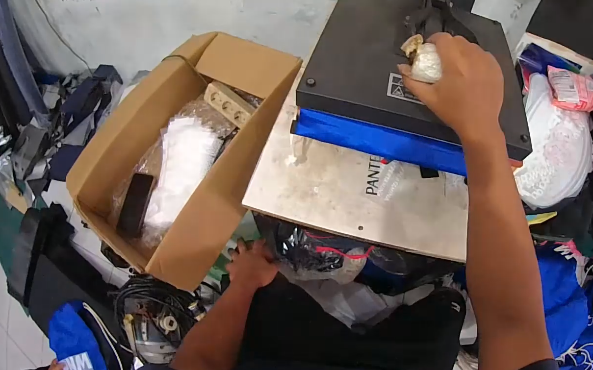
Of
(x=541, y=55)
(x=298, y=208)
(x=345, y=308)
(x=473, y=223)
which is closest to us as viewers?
(x=473, y=223)

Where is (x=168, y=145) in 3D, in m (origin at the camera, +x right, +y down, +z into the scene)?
(-0.358, -0.100, 0.785)

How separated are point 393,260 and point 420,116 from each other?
479 millimetres

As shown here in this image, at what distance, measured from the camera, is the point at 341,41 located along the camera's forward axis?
47.0cm

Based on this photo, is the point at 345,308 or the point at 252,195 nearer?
the point at 252,195

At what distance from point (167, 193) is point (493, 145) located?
71.9 cm

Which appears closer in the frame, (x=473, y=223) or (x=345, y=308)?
(x=473, y=223)

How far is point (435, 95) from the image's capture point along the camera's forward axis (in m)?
0.310

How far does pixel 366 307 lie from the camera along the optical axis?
1.026 m

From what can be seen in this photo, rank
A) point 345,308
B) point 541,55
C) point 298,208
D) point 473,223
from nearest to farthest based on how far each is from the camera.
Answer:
1. point 473,223
2. point 298,208
3. point 541,55
4. point 345,308

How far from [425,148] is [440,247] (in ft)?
0.656

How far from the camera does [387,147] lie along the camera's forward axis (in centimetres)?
43.6

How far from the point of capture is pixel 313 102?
0.434 m

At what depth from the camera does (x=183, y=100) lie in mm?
811

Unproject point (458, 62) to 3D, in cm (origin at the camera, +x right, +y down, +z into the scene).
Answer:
(17.2, -13.2, 27.2)

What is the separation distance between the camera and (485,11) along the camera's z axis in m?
0.702

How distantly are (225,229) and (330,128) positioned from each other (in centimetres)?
32.7

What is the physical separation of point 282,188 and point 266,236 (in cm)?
19.9

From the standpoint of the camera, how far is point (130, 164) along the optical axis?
75.1 cm

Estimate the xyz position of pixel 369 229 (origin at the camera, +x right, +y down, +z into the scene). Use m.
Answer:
(0.128, 0.080, 0.523)

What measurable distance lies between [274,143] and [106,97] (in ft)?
5.846

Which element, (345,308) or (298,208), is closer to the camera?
(298,208)

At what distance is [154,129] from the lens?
77.5 cm
